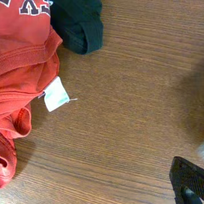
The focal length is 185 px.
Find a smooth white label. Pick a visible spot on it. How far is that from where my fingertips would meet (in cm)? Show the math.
Where the fingertips would meet: at (80, 167), depth ≈ 9.5 cm
Smooth white label: at (55, 94), depth ≈ 24.5 cm
Forward = object depth − fingertip depth = 24.5 − 9.5 = 15.0 cm
Right of the fingertips ≈ -3.5 cm
Down from the fingertips ≈ -4.4 cm
Straight-line distance = √(forward² + right² + down²) = √(15.0² + (-3.5)² + (-4.4)²) = 16.0 cm
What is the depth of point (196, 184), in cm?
7.4
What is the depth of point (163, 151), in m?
0.220
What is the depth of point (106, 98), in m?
0.238
